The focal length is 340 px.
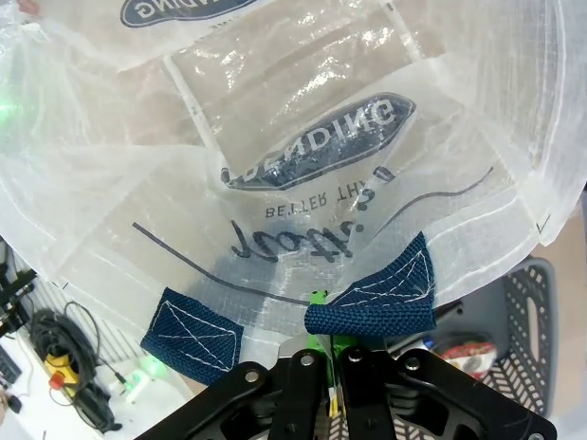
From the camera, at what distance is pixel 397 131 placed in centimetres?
19.5

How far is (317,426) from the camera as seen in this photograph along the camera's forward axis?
7.5cm

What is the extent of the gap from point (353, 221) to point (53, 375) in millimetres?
882

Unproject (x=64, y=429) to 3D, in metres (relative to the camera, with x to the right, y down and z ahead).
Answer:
(-0.749, 0.677, 0.789)

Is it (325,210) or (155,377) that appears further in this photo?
(155,377)

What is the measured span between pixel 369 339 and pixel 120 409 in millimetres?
717

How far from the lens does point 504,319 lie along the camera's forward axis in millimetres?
362

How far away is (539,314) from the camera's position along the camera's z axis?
35.2 cm

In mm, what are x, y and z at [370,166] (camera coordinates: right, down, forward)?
(44, -31, 193)

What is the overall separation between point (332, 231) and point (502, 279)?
281 millimetres

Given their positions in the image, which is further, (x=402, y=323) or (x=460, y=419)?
(x=402, y=323)

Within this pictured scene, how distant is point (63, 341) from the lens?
67.8 centimetres

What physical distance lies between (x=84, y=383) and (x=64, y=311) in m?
0.20

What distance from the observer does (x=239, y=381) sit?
0.09 meters

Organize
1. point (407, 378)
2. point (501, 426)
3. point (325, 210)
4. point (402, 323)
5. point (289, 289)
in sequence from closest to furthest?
point (501, 426) < point (407, 378) < point (402, 323) < point (289, 289) < point (325, 210)

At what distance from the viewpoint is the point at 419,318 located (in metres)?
0.11

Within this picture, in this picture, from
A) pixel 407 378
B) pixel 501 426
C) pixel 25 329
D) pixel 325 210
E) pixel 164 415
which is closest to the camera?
pixel 501 426

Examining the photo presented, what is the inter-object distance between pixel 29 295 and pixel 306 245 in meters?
0.88

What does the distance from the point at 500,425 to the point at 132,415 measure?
72.1 cm

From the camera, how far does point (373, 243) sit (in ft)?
0.53

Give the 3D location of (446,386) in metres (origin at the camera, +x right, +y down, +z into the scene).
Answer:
(0.042, 0.045, 0.079)

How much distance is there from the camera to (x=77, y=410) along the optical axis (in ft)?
2.41

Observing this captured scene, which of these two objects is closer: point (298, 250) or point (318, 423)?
point (318, 423)
